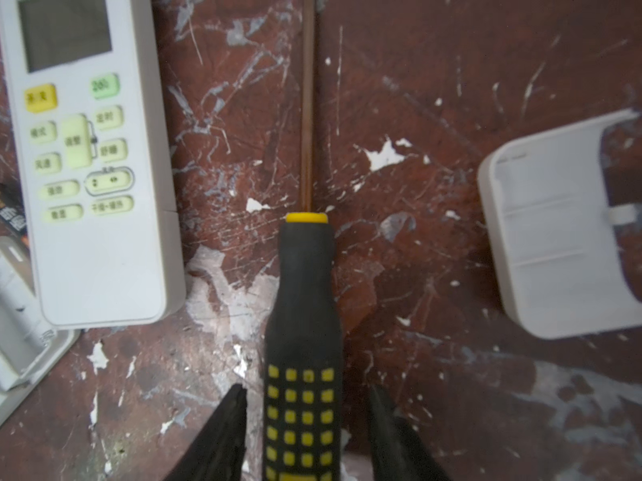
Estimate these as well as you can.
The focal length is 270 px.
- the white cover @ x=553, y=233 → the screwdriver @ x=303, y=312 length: 80 mm
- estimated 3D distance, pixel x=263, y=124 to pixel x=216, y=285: 61 mm
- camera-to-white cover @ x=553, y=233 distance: 88 mm
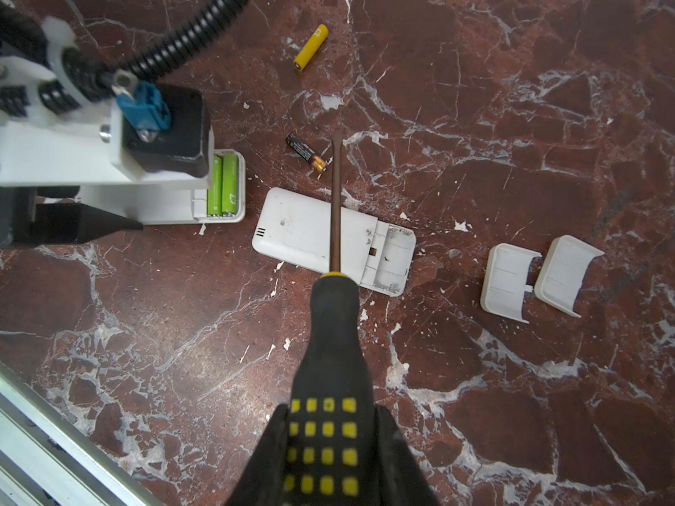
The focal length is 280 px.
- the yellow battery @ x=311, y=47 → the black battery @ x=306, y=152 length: 95 mm
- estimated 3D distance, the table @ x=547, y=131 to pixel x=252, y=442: 357 mm
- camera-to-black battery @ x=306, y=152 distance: 246 mm
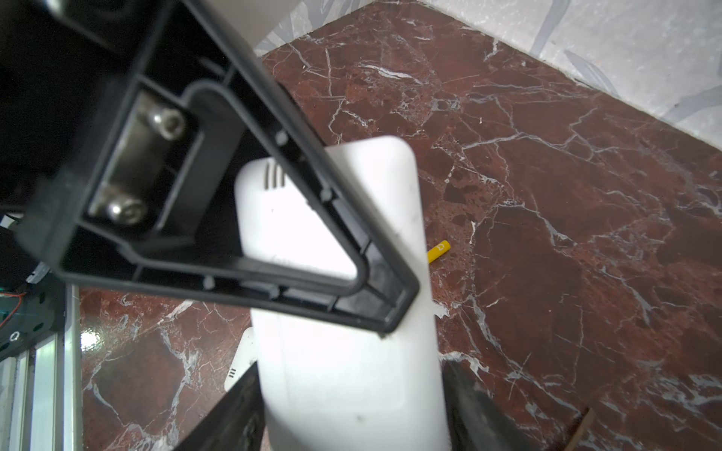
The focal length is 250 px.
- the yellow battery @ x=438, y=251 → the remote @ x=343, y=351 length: 218 mm
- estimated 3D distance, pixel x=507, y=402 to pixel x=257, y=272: 243 mm
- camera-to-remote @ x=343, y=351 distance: 68 mm
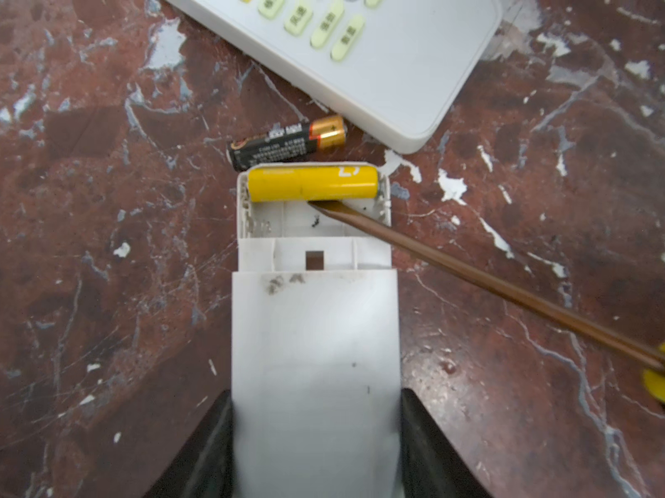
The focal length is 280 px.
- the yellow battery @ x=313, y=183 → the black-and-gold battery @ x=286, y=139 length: 20 mm
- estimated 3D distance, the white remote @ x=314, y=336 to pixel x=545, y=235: 91 mm
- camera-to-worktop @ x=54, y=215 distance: 105 mm
